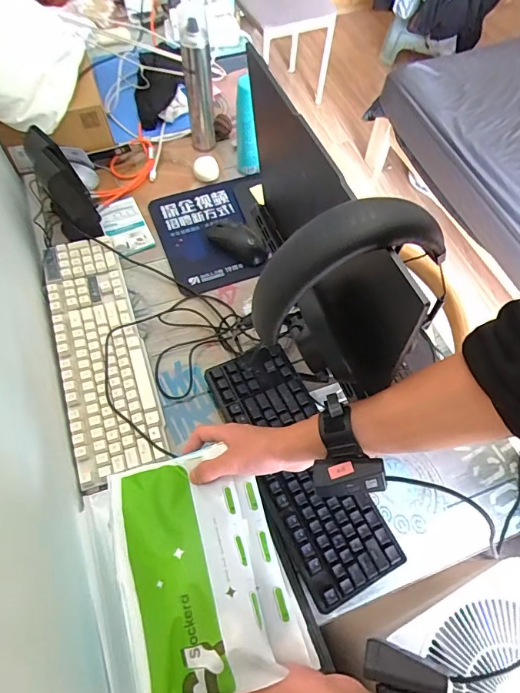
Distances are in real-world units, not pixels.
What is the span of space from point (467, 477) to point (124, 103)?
3.705 feet

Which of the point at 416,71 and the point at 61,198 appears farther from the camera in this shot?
the point at 416,71

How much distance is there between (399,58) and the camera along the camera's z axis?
2215 millimetres

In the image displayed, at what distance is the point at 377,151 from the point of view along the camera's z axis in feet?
6.323

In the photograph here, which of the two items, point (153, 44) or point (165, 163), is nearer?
point (165, 163)

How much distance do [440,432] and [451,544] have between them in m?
0.284

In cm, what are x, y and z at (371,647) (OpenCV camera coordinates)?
(10.1, 27.1, 39.0)

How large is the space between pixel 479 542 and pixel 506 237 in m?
1.208

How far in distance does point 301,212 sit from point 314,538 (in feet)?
2.298

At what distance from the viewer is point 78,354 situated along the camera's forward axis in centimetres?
68.7

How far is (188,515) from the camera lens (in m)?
0.449

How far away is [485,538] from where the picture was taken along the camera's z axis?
602mm

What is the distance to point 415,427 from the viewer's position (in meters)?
0.418

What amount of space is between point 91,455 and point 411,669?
1.509 feet

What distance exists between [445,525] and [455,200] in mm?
1270

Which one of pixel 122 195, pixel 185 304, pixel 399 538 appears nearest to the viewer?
pixel 399 538

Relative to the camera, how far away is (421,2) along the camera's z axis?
1957 millimetres

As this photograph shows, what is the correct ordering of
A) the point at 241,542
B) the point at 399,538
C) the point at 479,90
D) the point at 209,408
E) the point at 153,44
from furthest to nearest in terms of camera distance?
the point at 479,90, the point at 153,44, the point at 209,408, the point at 399,538, the point at 241,542

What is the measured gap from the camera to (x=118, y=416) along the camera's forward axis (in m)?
0.640

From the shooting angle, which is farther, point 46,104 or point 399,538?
point 46,104

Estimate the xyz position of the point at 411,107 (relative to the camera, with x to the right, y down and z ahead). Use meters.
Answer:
(0.536, -0.842, 1.529)

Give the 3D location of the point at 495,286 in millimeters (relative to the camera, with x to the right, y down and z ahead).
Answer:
(912, -234, 1683)

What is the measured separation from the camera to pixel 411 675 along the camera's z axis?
14.37 inches
